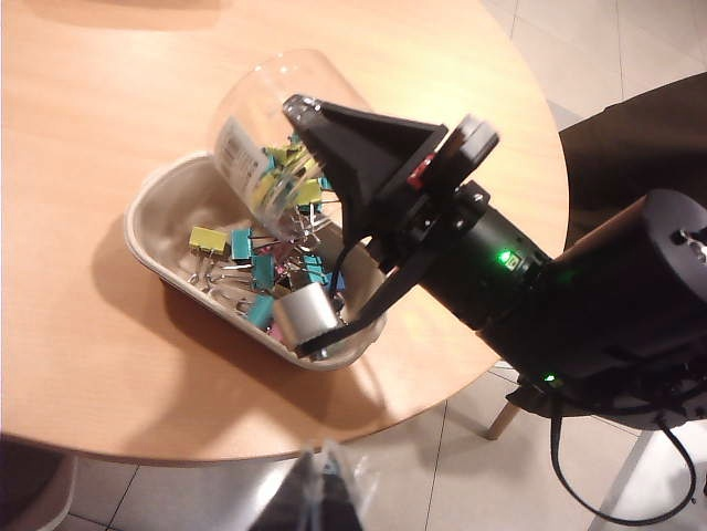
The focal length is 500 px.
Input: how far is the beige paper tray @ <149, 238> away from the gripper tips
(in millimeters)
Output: 297
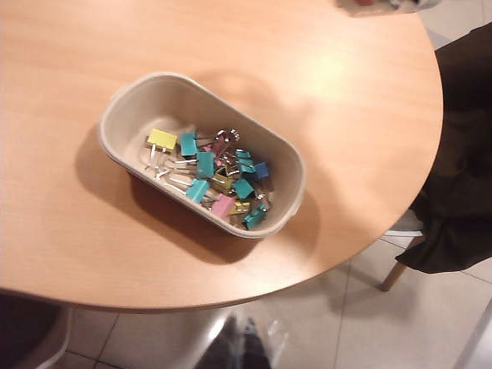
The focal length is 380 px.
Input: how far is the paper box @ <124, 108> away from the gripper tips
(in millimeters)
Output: 300
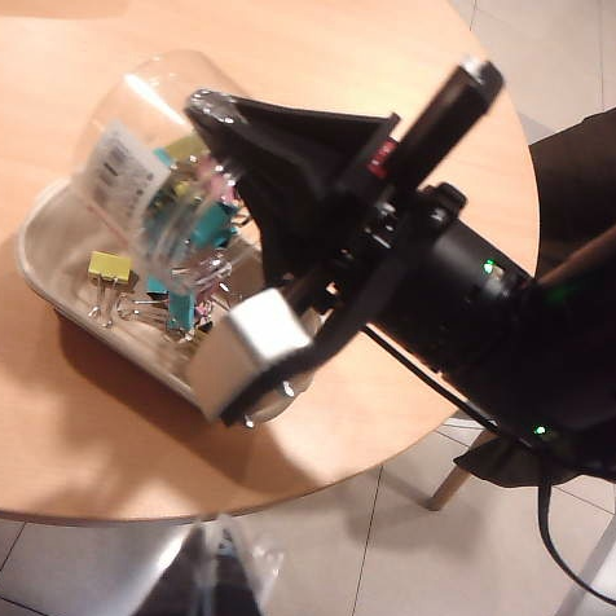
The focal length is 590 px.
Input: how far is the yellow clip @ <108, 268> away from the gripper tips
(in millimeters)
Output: 305
